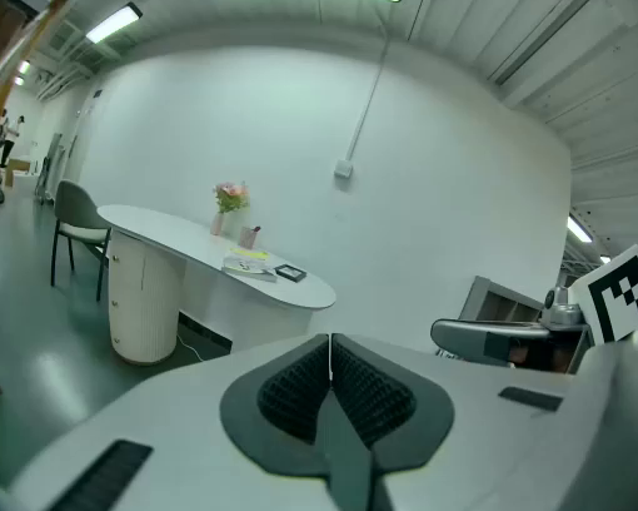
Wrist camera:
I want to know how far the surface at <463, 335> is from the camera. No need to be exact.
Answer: 5 inches.
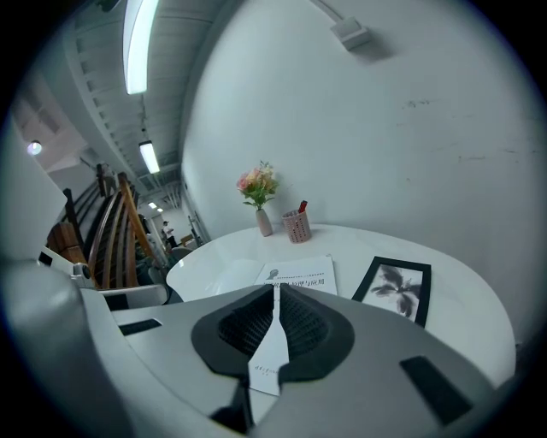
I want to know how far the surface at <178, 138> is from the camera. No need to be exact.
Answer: 77 inches.
